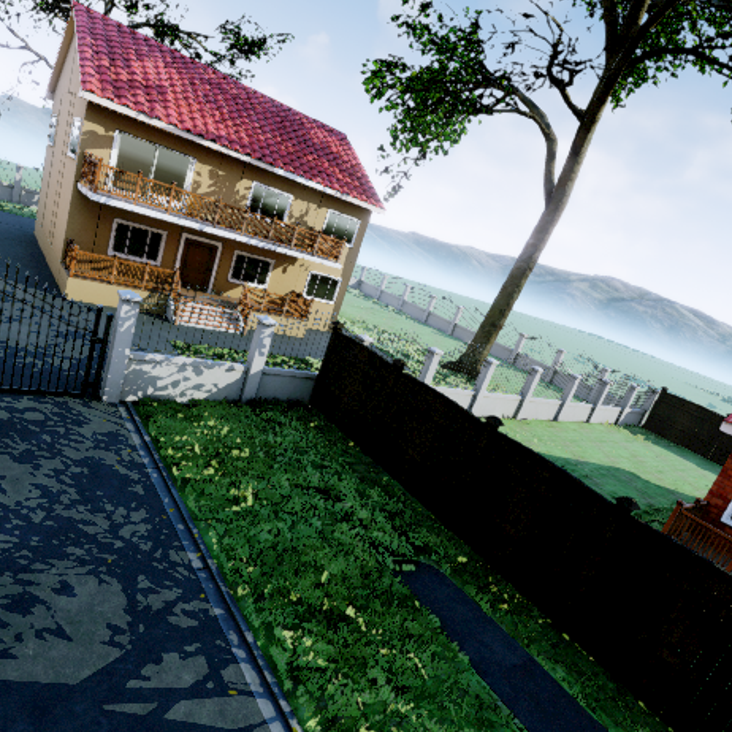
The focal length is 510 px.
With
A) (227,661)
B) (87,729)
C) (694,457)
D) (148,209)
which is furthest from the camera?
(694,457)

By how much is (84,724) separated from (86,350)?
1087 cm

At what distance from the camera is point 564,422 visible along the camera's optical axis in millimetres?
24166

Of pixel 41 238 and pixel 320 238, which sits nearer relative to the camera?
pixel 320 238

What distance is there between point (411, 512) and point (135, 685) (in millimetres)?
6381

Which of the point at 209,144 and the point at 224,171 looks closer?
the point at 209,144

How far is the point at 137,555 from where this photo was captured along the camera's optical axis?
712 centimetres

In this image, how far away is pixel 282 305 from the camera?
24749mm

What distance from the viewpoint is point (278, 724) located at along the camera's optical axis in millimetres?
5496

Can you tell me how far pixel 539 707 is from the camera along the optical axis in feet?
22.6

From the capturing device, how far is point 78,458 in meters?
8.82

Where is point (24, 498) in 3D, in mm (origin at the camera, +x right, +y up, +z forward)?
(-5182, -2006, 7420)

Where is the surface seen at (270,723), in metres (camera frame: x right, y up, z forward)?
(-1.08, -3.97, 5.48)

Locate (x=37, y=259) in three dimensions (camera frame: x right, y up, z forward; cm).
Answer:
(-1402, 453, 2115)

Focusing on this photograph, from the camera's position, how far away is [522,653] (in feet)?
25.6

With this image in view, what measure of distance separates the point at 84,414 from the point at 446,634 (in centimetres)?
820

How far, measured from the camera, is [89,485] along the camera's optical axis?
822 centimetres

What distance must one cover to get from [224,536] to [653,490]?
53.0ft

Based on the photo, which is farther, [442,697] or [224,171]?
[224,171]

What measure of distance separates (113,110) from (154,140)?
1.63 m

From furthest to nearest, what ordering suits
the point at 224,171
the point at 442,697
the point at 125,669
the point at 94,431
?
the point at 224,171, the point at 94,431, the point at 442,697, the point at 125,669

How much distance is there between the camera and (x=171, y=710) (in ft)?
17.1

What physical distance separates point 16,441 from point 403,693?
24.9ft
